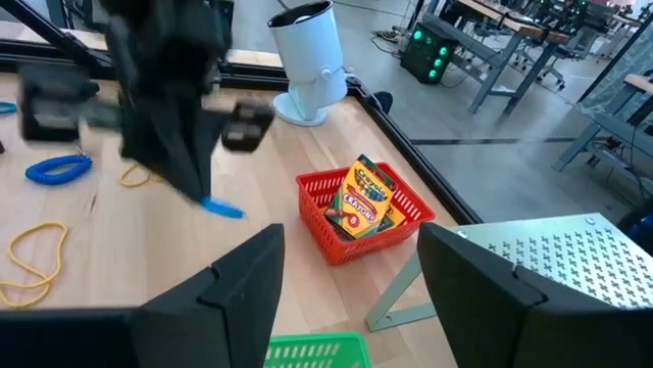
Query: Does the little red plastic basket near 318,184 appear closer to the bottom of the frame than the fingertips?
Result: no
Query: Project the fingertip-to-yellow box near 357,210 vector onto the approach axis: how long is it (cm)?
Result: 28.1
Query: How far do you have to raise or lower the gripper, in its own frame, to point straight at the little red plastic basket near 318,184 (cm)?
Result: down by 9.9
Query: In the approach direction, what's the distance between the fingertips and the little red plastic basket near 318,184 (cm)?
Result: 30.7
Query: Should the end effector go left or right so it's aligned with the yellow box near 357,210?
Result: right
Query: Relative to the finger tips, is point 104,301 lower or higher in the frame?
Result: lower
